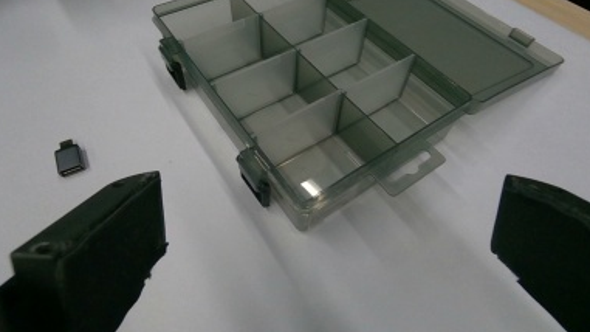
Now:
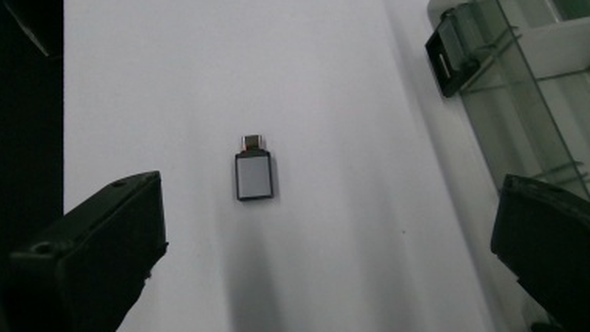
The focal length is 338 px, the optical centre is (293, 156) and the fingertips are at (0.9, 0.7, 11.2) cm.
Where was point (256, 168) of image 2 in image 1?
[68, 154]
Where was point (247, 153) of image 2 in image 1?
[62, 148]
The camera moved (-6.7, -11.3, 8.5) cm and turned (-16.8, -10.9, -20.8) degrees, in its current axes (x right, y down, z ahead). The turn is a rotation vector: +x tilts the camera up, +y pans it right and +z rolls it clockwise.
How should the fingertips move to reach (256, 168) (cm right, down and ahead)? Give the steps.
Match in image 1: (68, 154)
Lens distortion: small
With the camera's turn undone = (68, 154) rotated by (16.8, 10.9, 20.8) degrees = (169, -10)
Shift in y = -10 - 168 = -178 px
Pixels from centre = -10 - 156 = -166 px
Depth = (focal length * move down - pixels from centre * move ahead) / shift = (338 * (-11.3) - (-166) * 8.5) / (-178) = (-3819.4 - (-1411)) / (-178) = -2408.4 / (-178) = 13.5 cm
Right of the camera = (x - centre x) * depth / focal length = (256 - 293) * 13.5 / 338 = -1.5 cm
Down from the camera = (y - centre y) * depth / focal length = (168 - 156) * 13.5 / 338 = 0.5 cm
Offset = (right, down, depth) - fingertips = (-1.5, 0.5, 13.5) - (0.9, 0.7, 11.2) = (-2.4, -0.2, 2.3) cm
Would closing now pinch that exact spot? no
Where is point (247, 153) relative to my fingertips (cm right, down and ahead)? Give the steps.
Match in image 1: (62, 148)
Lens distortion: small
With the camera's turn undone = (62, 148) rotated by (16.8, 10.9, 20.8) degrees = (166, -18)
Shift in y = -18 - 153 = -171 px
Pixels from centre = -18 - 156 = -174 px
Depth = (focal length * move down - pixels from centre * move ahead) / shift = (338 * (-11.3) - (-174) * 8.5) / (-171) = (-3819.4 - (-1479)) / (-171) = -2340.4 / (-171) = 13.7 cm
Right of the camera = (x - centre x) * depth / focal length = (247 - 293) * 13.7 / 338 = -1.9 cm
Down from the camera = (y - centre y) * depth / focal length = (153 - 156) * 13.7 / 338 = -0.1 cm
Offset = (right, down, depth) - fingertips = (-1.9, -0.1, 13.7) - (0.9, 0.7, 11.2) = (-2.8, -0.8, 2.5) cm
Would closing now pinch that exact spot? no
